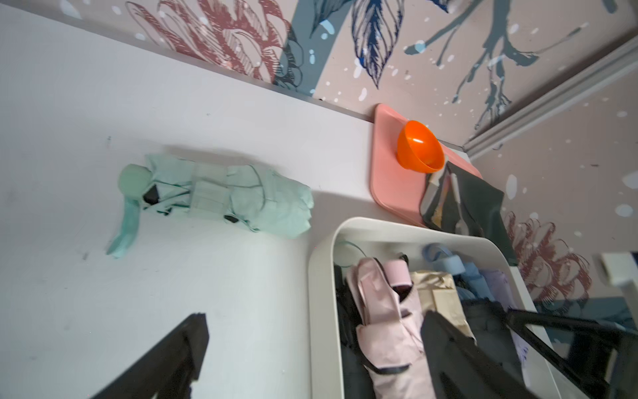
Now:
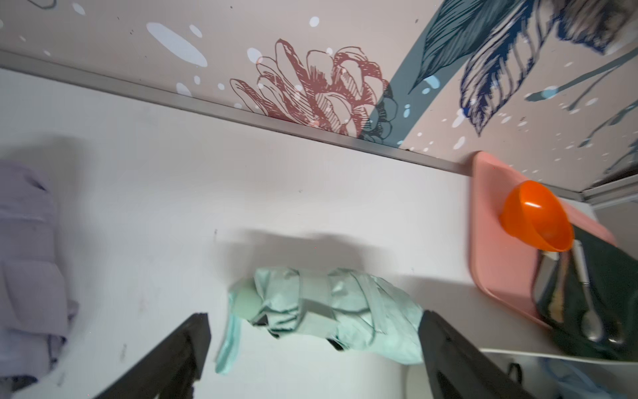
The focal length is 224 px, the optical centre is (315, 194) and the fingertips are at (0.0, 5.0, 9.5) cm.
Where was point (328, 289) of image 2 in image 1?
[224, 172]
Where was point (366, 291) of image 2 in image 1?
[260, 173]
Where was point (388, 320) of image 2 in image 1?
[279, 193]
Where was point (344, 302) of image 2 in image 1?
[238, 180]
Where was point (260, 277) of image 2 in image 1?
[151, 158]
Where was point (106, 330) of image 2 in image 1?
out of view
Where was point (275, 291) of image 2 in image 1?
[167, 167]
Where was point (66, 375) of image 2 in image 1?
out of view
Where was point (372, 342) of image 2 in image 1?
[263, 208]
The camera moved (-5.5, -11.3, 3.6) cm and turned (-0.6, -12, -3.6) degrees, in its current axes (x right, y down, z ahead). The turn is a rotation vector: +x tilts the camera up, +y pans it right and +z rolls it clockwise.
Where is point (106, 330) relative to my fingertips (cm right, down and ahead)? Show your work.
Match in image 1: out of view, so can't triangulate
Estimated depth: about 19.6 cm
Right of the camera: about -18.4 cm
Down from the camera: about 11.2 cm
From the fingertips = (right, down, depth) - fingertips = (-18.4, 11.2, 19.6) - (0.0, 5.0, 9.5) = (-18.4, 6.2, 10.1) cm
Between the fingers? no
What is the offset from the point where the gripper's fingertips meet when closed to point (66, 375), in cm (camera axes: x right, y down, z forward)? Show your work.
Match in image 1: out of view, so can't triangulate
Estimated depth: about 17.9 cm
Right of the camera: about -20.0 cm
Down from the camera: about 13.6 cm
From the fingertips = (right, down, depth) - fingertips = (-20.0, 13.6, 17.9) - (0.0, 5.0, 9.5) = (-20.0, 8.6, 8.4) cm
Between the fingers? no
